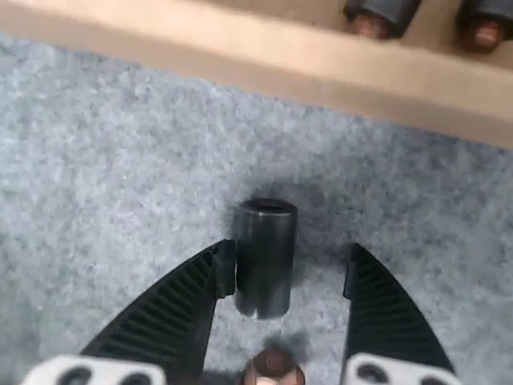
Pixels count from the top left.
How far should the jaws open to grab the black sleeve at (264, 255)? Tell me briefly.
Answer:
I'd put it at 0.7 inches.
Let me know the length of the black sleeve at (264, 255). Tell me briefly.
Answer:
It comes to about 1.4 inches.
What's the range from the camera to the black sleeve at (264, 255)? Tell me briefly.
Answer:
It's roughly 4.2 inches from the lens.
